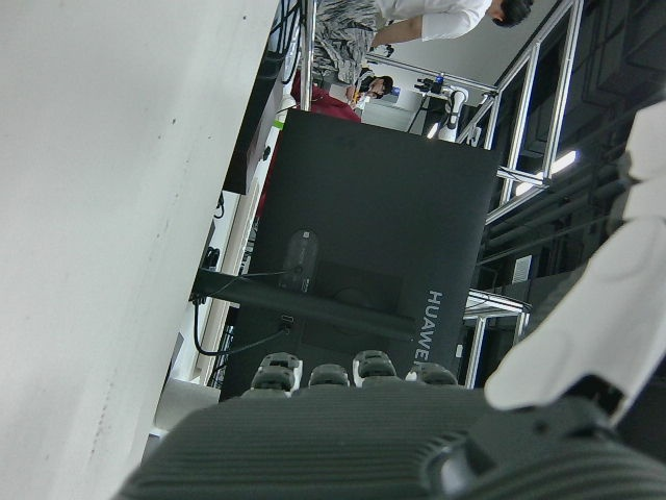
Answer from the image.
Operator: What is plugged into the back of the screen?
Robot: A black cable
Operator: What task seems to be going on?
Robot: Unclear; perhaps a robot hand reaching over a table
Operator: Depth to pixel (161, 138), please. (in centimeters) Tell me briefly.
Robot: In camera coordinates, pixel (161, 138) has a depth of 37 cm.
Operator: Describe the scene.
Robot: The view is turned sideways and shows a pale tabletop with the back of a black HUAWEI monitor and some cables. Robot fingers are at the bottom edge, with a blurry white part at the right. Behind are metal frames, people and a white robot arm in what looks like a lab or workshop.
